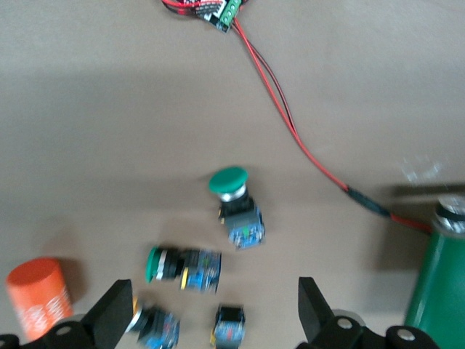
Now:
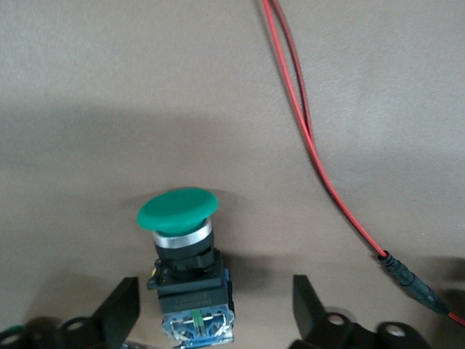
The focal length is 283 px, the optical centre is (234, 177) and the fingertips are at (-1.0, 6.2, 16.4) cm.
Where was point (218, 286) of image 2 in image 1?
[254, 215]
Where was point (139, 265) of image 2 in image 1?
[211, 209]
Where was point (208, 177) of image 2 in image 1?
[241, 159]
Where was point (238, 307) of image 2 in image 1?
[266, 224]
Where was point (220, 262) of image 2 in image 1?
[253, 203]
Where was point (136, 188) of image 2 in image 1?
[203, 170]
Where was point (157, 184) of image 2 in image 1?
[214, 167]
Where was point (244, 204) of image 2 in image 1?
[262, 171]
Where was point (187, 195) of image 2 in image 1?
[231, 172]
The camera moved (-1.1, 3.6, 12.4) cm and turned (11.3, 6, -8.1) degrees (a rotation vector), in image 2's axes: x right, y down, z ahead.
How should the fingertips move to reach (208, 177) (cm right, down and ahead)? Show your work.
Match in image 1: (241, 159)
Lens distortion: small
Without the rotation = (241, 159) rotated by (-11.3, -6, 8.1) degrees = (210, 214)
Shift in y = 214 - 177 = 37 px
Pixels from centre = 214 - 177 = 37 px
Depth = (focal length · move down - pixels from centre · move ahead) / shift = (283 · 3.6 - 37 · 12.4) / 37 = (1018.8 - 458.8) / 37 = 560 / 37 = 15.1 cm
Right of the camera = (x - centre x) · depth / focal length = (208 - 234) · 15.1 / 283 = -1.4 cm
Down from the camera = (y - centre y) · depth / focal length = (177 - 177) · 15.1 / 283 = 0.0 cm
From the fingertips = (right, down, depth) - fingertips = (-1.4, 0.0, 15.1) - (-1.0, 6.2, 16.4) = (-0.4, -6.2, -1.3) cm
Would the fingertips close on that exact spot? no
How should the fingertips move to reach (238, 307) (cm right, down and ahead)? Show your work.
Match in image 1: (266, 224)
Lens distortion: small, but there's too little parallax to triangulate reliably
Depth ≈ 17.3 cm
Right of the camera = (x - centre x) · depth / focal length = (238 - 234) · 17.3 / 283 = 0.2 cm
Down from the camera = (y - centre y) · depth / focal length = (307 - 177) · 17.3 / 283 = 7.9 cm
From the fingertips = (right, down, depth) - fingertips = (0.2, 7.9, 17.3) - (-1.0, 6.2, 16.4) = (1.2, 1.7, 0.9) cm
Would the fingertips close on that exact spot? no
